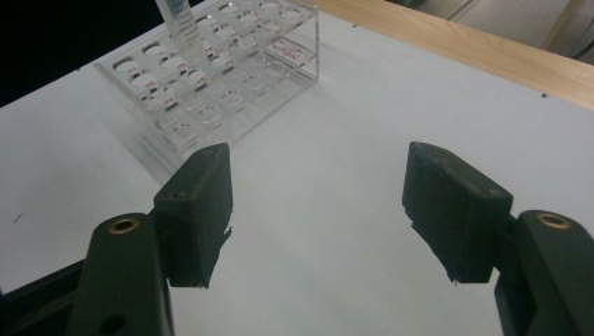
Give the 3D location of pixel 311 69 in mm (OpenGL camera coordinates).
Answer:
(15, 97, -301)

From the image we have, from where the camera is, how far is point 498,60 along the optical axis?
1.068ft

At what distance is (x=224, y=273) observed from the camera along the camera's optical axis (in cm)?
19.4

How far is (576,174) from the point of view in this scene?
21.6 cm

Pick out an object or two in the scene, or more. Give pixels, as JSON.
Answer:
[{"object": "clear rack", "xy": [210, 77]}]

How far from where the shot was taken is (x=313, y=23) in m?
0.358

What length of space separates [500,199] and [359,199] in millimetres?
150

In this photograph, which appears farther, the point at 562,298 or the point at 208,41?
the point at 208,41

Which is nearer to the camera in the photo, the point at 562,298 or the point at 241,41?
the point at 562,298

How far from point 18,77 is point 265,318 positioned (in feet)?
1.502

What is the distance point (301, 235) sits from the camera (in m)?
0.205

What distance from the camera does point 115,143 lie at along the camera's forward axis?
26.7 centimetres

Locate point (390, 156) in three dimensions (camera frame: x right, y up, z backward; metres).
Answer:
(0.073, 0.009, -0.238)

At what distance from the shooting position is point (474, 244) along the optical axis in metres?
0.073

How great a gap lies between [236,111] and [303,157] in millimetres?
64

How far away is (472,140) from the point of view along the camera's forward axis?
240mm

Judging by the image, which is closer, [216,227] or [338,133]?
[216,227]
